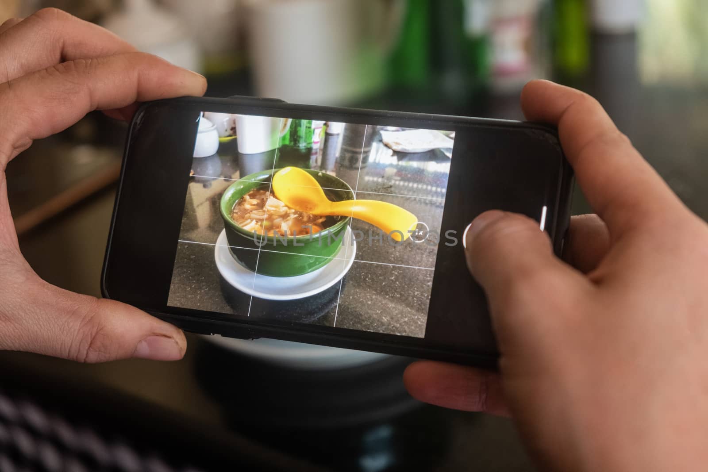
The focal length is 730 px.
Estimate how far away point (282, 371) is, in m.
0.249
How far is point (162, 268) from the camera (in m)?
0.235
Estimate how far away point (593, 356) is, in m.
0.173
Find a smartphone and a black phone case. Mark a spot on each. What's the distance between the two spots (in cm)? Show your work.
Smartphone: at (321, 260), depth ~ 22.9 cm
Black phone case: at (341, 339), depth ~ 22.5 cm
Offset in the image plane ~ 2.5 cm
Depth offset = 22.9 - 22.5 = 0.4 cm
Straight-line distance = sqrt(offset in the image plane**2 + depth offset**2) = sqrt(2.5**2 + 0.4**2) = 2.5 cm
